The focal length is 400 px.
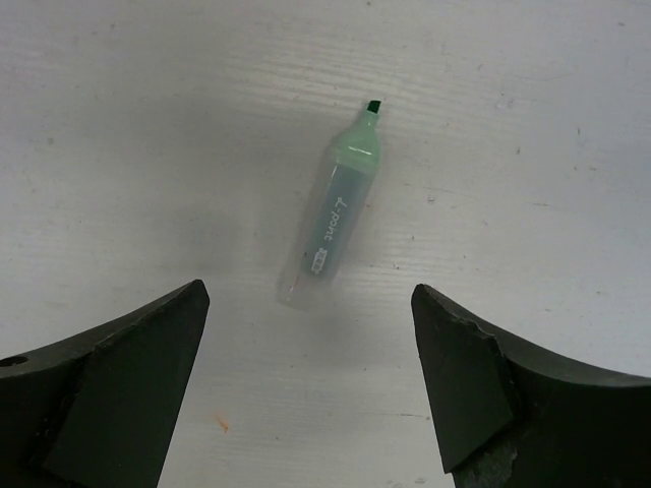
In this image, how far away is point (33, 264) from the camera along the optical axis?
0.196m

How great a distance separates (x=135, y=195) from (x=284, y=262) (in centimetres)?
7.8

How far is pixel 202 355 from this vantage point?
8.50 inches

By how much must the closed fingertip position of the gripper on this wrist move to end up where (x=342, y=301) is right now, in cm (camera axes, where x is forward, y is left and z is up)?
(6.2, -1.5, -1.1)

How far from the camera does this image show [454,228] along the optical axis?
20.3 cm

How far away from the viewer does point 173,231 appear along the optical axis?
0.640ft

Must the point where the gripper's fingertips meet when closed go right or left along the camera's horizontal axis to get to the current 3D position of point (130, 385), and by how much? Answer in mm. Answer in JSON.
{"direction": "left", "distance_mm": 40}

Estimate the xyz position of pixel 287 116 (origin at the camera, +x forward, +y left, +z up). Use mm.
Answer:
(182, 18, 61)

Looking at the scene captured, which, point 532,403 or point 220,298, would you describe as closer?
point 532,403

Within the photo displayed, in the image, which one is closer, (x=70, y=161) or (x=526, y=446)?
(x=526, y=446)

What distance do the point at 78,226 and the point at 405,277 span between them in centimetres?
16.5

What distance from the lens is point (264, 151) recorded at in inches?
7.34

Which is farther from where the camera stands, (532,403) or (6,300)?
(6,300)

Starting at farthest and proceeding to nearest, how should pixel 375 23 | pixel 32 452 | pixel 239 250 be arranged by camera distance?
pixel 239 250, pixel 375 23, pixel 32 452

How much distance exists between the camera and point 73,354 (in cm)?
8.2

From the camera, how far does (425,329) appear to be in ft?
0.436

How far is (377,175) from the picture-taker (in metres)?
0.192

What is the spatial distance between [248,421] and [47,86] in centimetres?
19.7

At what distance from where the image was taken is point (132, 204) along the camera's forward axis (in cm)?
19.0

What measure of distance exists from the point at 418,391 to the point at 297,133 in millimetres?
159

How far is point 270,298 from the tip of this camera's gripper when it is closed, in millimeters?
64

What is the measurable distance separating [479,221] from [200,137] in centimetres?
14.2

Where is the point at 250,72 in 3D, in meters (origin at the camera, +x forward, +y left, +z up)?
(0.176, 0.033, 0.079)

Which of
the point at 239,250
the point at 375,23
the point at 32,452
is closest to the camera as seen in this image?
the point at 32,452

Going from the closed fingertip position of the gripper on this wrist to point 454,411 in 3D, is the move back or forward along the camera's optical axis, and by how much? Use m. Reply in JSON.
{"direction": "back", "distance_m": 0.046}

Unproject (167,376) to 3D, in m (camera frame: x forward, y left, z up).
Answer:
(0.115, 0.046, -0.037)

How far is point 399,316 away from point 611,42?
16.4cm
